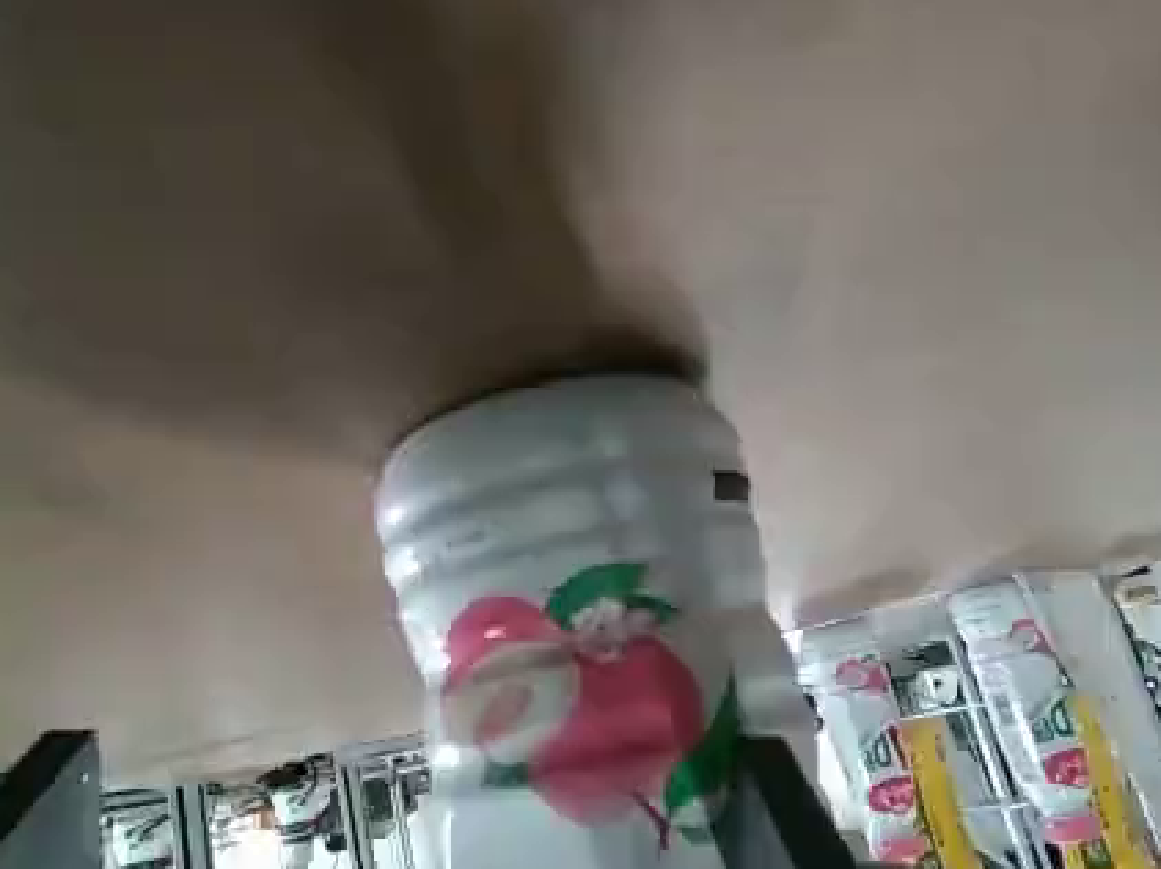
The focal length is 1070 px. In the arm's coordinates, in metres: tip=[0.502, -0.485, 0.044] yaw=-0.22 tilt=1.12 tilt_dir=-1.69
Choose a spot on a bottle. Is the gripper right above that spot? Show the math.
Bottle: at (584, 691)
Going straight down, the gripper lands at: (360, 427)
Error right in the picture ~ 0.025 m
Error up in the picture ~ 0.007 m (measured parallel to the ground, though from here the point appears below the landing spot)
Picture right, in the arm's axes = (cos(yaw), sin(yaw)) = (cos(-0.22), sin(-0.22)) = (0.976, -0.218)
Picture up, in the arm's axes = (-sin(yaw), cos(yaw)) = (0.218, 0.976)
Move = error right * picture right + error up * picture up = 0.025 * (0.976, -0.218) + 0.007 * (0.218, 0.976) = (0.026, 0.001) m
New position = tip + move = (0.502, -0.485) + (0.026, 0.001) = (0.528, -0.484) m
Length of the move = sqrt(0.026**2 + 0.001**2) = 0.026 m
Lined up (within 0.02 m)? 0.026 >= 0.02, so no
